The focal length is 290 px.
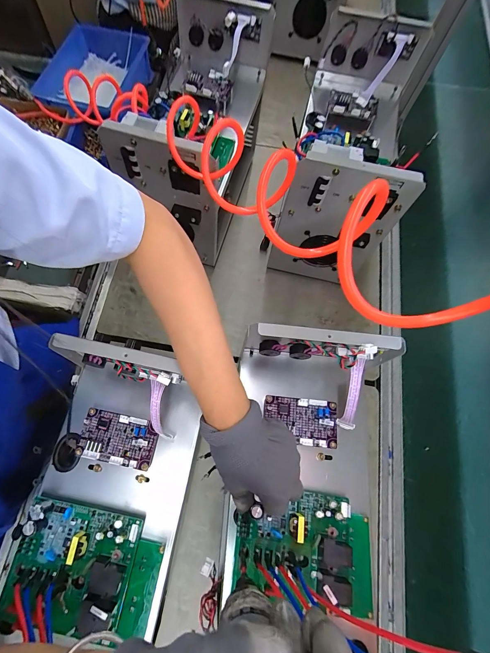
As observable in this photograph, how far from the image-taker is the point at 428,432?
1.906 feet

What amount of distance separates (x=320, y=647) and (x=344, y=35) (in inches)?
33.63

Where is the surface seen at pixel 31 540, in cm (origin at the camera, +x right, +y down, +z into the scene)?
(-24.2, 24.4, 28.6)

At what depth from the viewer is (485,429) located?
23.98 inches

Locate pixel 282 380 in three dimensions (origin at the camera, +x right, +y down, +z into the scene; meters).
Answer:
(0.056, 0.091, 0.468)

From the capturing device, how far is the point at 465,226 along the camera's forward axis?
80.2 cm

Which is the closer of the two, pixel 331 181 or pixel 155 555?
pixel 155 555

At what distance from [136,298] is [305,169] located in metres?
0.410

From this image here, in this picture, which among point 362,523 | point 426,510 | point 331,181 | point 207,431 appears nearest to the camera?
point 207,431

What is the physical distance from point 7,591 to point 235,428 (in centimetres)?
31.0

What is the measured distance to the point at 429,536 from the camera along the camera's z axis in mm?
499

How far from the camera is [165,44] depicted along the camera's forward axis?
2.935ft

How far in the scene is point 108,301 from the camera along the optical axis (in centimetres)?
61.7

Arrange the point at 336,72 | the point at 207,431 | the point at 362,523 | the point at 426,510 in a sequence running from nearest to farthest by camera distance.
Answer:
the point at 207,431 → the point at 362,523 → the point at 426,510 → the point at 336,72

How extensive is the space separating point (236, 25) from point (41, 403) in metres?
0.728

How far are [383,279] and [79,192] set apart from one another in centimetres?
66.0

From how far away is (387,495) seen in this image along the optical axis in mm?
538

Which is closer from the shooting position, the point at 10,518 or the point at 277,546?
the point at 277,546

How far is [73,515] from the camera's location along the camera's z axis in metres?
0.300

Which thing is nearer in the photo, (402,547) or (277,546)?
(277,546)

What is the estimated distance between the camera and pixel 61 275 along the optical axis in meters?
0.612

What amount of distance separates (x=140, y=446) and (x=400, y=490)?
1.598 feet

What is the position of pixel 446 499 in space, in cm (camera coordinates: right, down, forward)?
(35.2, 31.2, 52.1)
